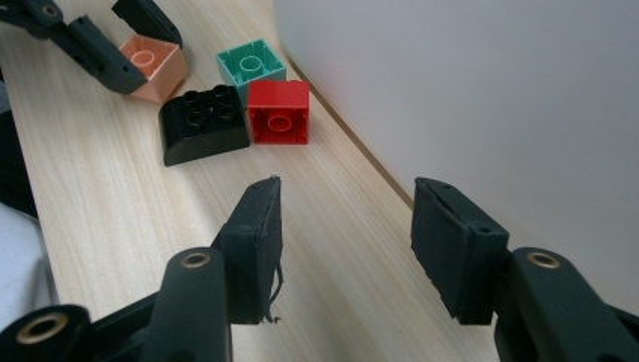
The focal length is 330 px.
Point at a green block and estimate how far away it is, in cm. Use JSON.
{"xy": [249, 64], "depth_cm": 20.1}
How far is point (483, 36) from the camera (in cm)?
9.6
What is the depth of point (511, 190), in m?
0.114
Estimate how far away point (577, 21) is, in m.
0.074
